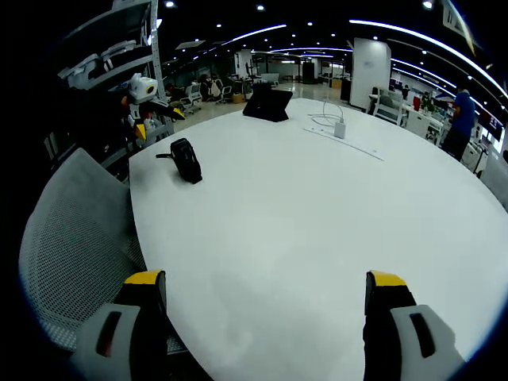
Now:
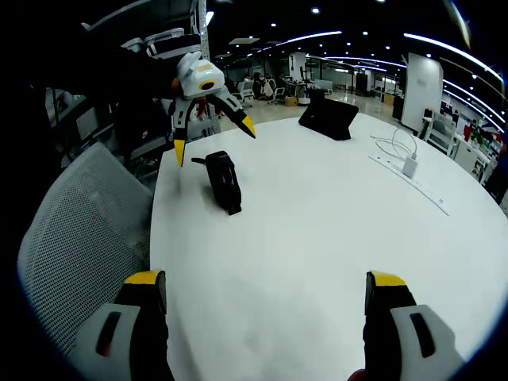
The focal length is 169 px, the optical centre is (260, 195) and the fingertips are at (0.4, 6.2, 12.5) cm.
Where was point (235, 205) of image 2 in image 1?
[197, 176]
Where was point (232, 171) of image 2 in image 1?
[191, 150]
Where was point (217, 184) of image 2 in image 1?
[181, 163]
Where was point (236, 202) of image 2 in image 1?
[197, 172]
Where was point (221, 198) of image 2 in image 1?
[186, 172]
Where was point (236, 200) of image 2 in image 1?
[197, 171]
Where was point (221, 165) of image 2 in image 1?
[183, 147]
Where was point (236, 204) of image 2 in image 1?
[197, 174]
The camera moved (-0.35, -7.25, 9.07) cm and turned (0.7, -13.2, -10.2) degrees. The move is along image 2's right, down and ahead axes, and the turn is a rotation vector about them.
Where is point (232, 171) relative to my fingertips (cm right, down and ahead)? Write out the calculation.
In image 1: (191, 150)
Lens distortion: too large to triangulate
Depth ≈ 27.3 cm
Right of the camera ≈ -4.7 cm
Down from the camera ≈ -4.0 cm
From the fingertips = (right, down, depth) - fingertips = (-4.7, -4.0, 27.3) - (0.4, 6.2, 12.5) = (-5.1, -10.2, 14.8) cm
Is that point where the fingertips would close? no
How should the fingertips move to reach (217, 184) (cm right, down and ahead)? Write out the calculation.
In image 1: (181, 163)
Lens distortion: too large to triangulate
Depth ≈ 27.6 cm
Right of the camera ≈ -7.3 cm
Down from the camera ≈ -1.8 cm
From the fingertips = (right, down, depth) - fingertips = (-7.3, -1.8, 27.6) - (0.4, 6.2, 12.5) = (-7.7, -8.0, 15.1) cm
Is that point where the fingertips would close? no
